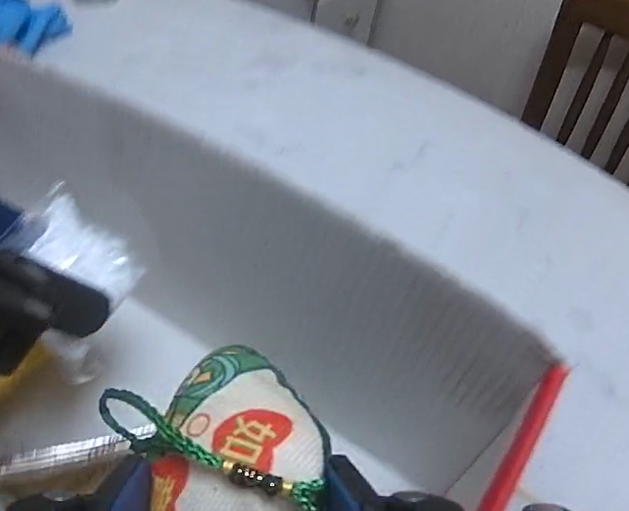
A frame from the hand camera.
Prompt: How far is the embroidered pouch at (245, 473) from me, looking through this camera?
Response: 12.8 centimeters.

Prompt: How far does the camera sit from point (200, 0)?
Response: 54.8 centimeters.

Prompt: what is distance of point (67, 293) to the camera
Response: 17.6 centimeters.

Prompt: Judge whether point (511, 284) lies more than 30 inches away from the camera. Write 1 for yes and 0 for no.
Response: 0

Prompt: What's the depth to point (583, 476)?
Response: 27.5 centimeters.

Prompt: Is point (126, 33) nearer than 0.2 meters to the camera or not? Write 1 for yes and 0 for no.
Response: 0

